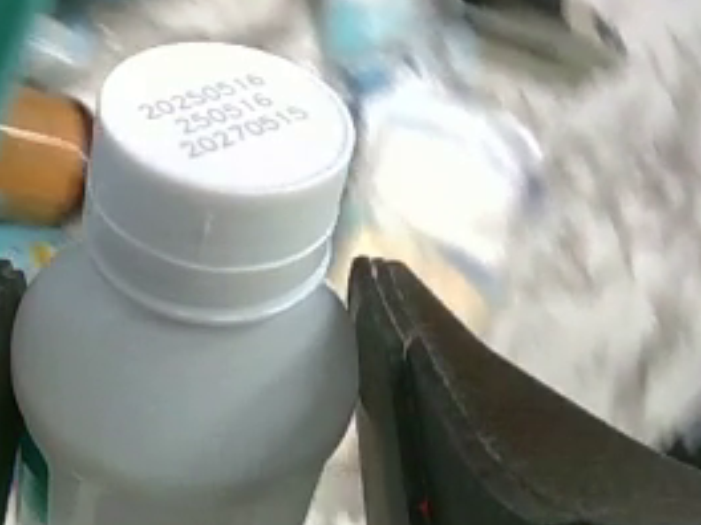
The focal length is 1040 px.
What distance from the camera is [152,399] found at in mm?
116

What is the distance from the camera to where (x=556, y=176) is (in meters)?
0.57

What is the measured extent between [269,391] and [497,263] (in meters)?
0.36

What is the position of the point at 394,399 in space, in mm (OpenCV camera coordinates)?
(4, 13, 106)

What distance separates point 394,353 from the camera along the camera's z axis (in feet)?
0.36

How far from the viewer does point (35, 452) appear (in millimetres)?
125

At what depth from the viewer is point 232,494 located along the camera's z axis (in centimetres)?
12.2

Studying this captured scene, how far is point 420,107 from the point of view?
18.03 inches

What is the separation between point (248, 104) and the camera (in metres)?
0.11

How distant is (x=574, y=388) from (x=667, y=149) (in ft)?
0.62

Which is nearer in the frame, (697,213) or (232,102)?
(232,102)

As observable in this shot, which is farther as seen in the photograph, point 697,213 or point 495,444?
point 697,213

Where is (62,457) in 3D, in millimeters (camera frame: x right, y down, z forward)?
(-33, 22, 120)

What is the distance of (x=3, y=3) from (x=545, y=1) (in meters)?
0.32

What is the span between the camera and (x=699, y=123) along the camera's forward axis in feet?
2.27

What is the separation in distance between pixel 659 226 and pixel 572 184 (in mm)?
84

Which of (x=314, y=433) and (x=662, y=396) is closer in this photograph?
(x=314, y=433)
